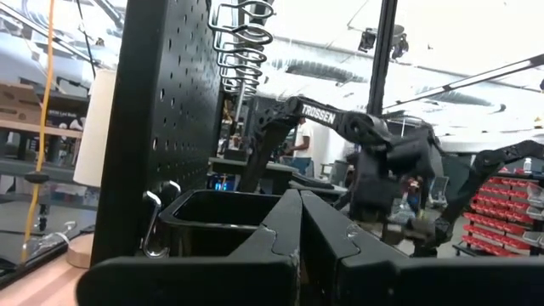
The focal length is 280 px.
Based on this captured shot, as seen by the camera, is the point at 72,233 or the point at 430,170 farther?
the point at 72,233

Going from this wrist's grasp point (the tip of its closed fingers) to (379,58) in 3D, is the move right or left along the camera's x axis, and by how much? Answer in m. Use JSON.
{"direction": "right", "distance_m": 0.288}

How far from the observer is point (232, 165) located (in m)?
1.403

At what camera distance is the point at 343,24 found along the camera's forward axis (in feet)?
12.462

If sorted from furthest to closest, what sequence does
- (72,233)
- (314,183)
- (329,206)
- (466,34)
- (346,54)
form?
(346,54), (466,34), (314,183), (72,233), (329,206)

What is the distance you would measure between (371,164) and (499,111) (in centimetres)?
565.9

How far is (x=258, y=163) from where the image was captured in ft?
2.318

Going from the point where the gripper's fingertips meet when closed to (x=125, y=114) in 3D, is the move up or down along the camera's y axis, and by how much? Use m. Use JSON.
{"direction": "up", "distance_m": 0.040}

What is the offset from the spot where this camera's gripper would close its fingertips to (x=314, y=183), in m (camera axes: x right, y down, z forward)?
(0.200, 0.123, 1.348)

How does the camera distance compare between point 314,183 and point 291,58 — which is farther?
point 291,58

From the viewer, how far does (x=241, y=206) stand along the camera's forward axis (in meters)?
0.219

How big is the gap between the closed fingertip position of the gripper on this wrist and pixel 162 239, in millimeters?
83

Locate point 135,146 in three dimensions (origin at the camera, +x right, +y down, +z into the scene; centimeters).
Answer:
(-6.9, -0.5, 13.7)

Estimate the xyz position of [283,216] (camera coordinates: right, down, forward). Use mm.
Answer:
(3, 17, 79)

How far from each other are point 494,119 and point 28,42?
283.32 inches

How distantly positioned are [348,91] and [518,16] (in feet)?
7.808

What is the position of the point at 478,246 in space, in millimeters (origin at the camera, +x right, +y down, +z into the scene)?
(2740, 1207, 3663)

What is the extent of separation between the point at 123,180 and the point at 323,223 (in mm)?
108

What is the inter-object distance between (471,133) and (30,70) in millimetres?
6901

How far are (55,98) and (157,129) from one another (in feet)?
9.571

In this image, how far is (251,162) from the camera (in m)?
0.714

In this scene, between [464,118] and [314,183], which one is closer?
[314,183]

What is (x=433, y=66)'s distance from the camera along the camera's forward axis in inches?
168.89

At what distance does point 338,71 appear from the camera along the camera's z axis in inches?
175.94

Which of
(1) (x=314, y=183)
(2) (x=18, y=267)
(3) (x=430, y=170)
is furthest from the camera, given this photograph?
(1) (x=314, y=183)

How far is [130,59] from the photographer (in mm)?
134

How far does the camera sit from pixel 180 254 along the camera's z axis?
0.129 m
